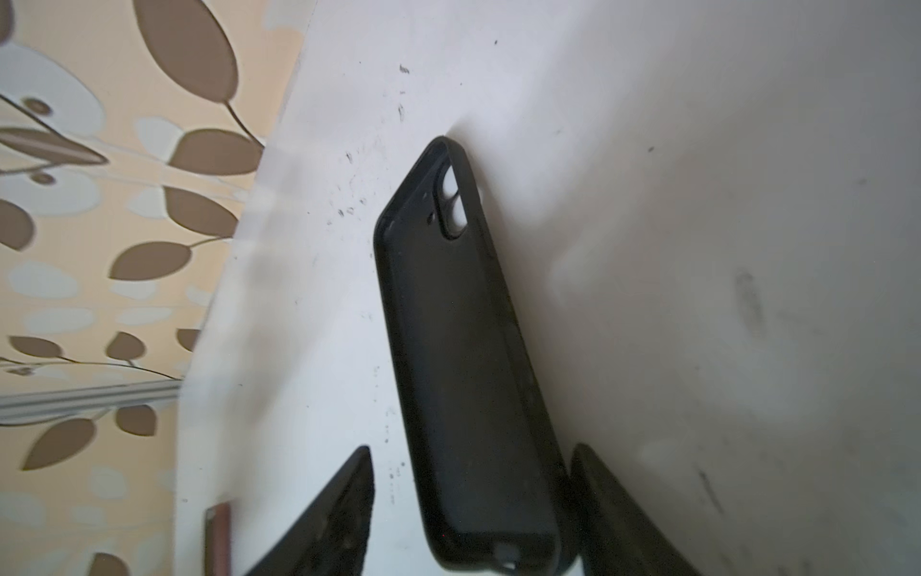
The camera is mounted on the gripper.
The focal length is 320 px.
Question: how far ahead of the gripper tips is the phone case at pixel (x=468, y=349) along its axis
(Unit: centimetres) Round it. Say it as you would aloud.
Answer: four centimetres

